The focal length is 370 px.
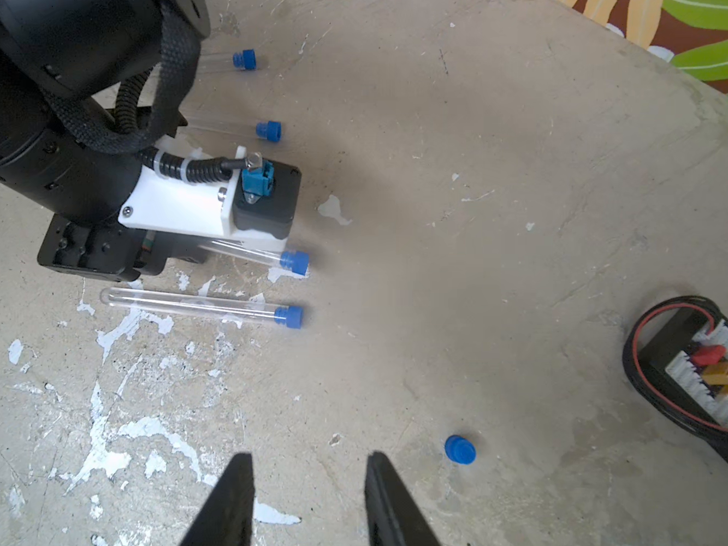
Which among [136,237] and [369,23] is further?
[369,23]

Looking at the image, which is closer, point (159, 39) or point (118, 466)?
point (159, 39)

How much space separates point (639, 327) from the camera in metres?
0.299

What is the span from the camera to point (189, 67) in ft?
0.405

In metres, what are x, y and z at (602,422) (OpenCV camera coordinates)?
(0.165, 0.098, 0.292)

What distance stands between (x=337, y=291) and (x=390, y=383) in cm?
7.6

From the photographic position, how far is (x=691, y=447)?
296 mm

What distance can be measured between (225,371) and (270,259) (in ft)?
0.293

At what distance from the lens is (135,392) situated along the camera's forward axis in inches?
9.97

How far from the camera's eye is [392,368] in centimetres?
28.3

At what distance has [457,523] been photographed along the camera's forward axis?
0.261 m

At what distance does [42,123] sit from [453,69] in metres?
0.346

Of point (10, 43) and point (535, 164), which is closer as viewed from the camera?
point (10, 43)

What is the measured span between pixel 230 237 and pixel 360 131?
0.195 meters

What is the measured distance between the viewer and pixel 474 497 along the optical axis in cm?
26.7

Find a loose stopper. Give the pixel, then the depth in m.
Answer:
[460,448], 0.259 m

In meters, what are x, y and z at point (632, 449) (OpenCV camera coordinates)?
(0.182, 0.113, 0.290)

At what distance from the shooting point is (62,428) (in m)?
0.239
